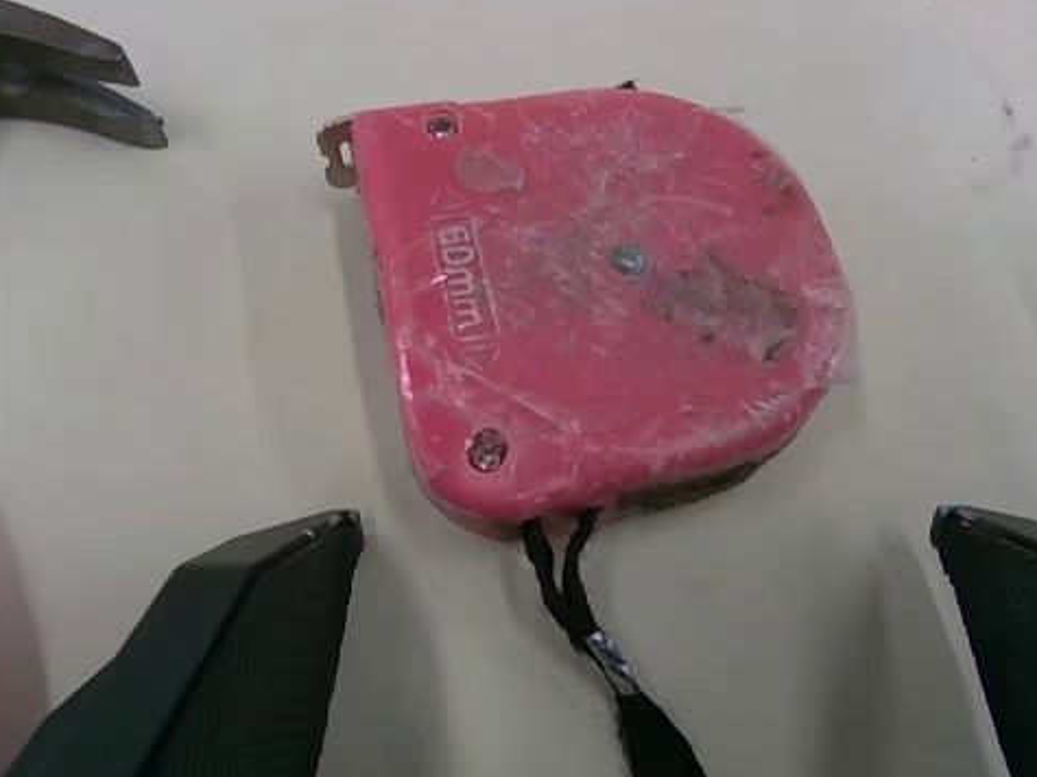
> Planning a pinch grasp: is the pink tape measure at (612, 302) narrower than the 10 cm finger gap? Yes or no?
Yes
